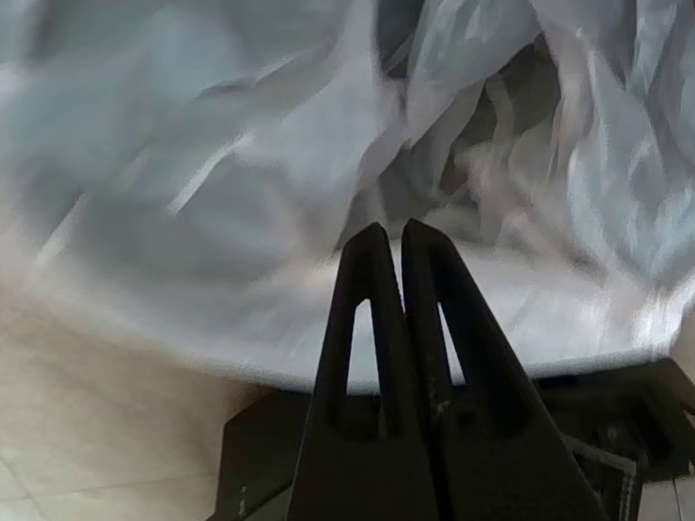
1. what's the real distance the surface at (x=604, y=422) to the surface at (x=2, y=508)
(in cm) Just the number.
71.1
2. depth from camera for the surface at (x=604, y=422)
(in cm) Just the number.
42.2
3. Depth estimate for the surface at (x=218, y=449), please. (in cm) Just the number.
73.0
